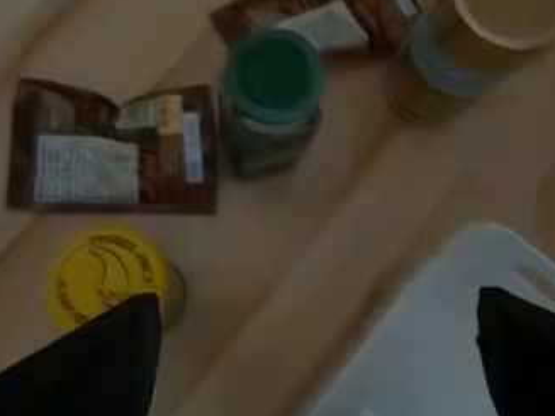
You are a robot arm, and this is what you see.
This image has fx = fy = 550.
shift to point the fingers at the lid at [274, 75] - left: 8 mm and up: 31 mm
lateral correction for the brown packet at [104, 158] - left
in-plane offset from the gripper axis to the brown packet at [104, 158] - left: 107 mm and down: 23 mm
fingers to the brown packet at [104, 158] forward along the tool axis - 216 mm
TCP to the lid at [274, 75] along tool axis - 149 mm
